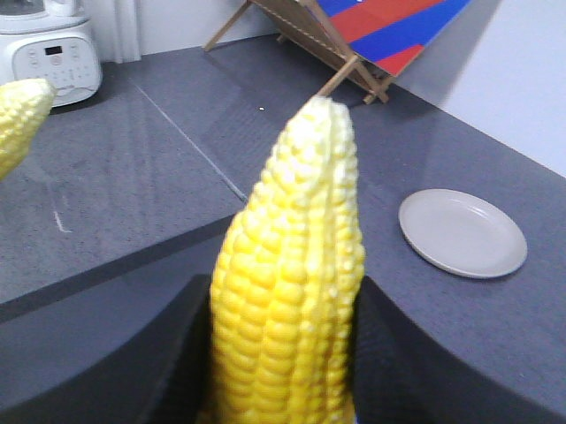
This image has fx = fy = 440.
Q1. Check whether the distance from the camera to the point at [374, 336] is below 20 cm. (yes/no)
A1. Yes

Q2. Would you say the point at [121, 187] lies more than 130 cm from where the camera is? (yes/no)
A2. No

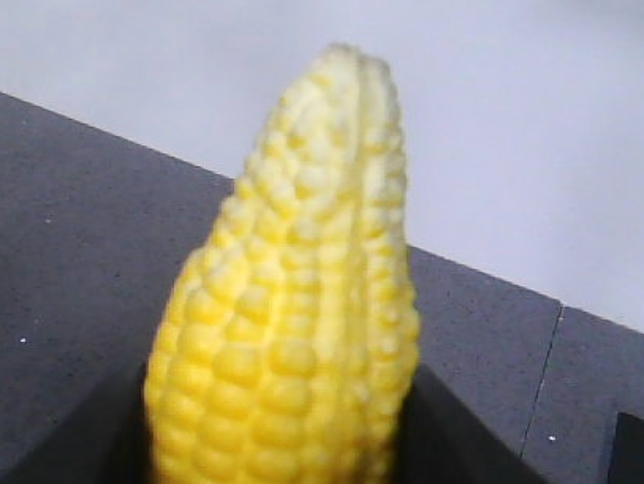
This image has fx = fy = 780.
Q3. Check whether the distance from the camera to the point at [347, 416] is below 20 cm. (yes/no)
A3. Yes

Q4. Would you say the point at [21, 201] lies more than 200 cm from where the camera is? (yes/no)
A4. No

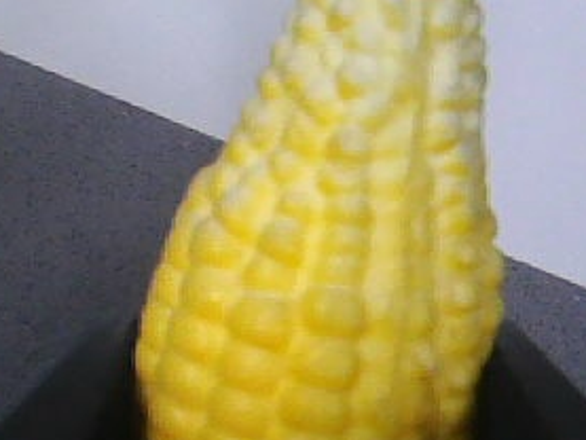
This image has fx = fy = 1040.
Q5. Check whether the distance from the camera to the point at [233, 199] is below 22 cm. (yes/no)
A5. Yes

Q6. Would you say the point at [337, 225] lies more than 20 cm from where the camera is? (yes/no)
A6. No

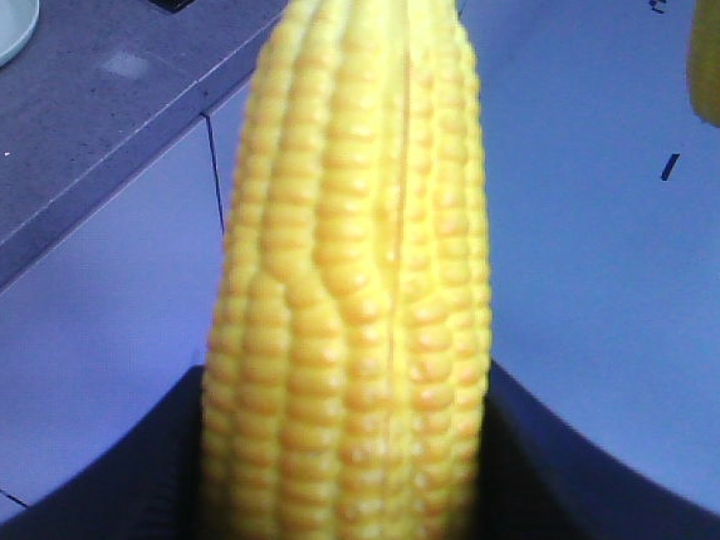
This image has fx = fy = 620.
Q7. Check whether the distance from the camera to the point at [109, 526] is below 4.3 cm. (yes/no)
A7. No

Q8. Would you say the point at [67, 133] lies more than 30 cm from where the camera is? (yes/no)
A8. Yes

